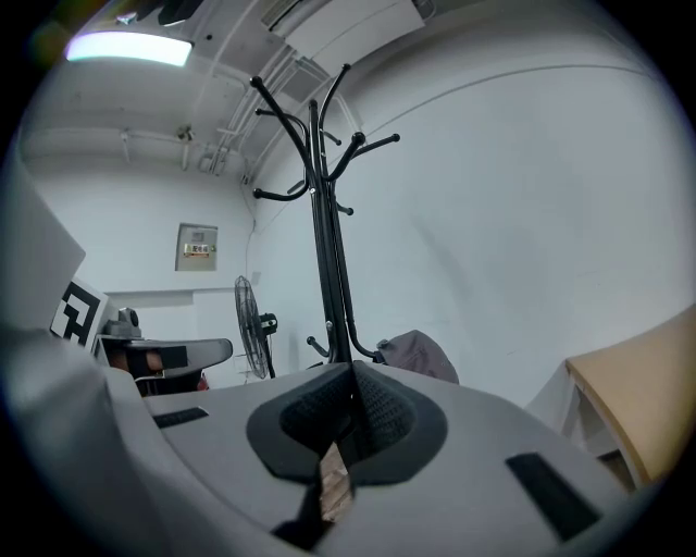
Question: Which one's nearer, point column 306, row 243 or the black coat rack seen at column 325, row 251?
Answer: Pretty sure it's the black coat rack seen at column 325, row 251.

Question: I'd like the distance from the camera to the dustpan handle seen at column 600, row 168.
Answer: The camera can't see the dustpan handle from here.

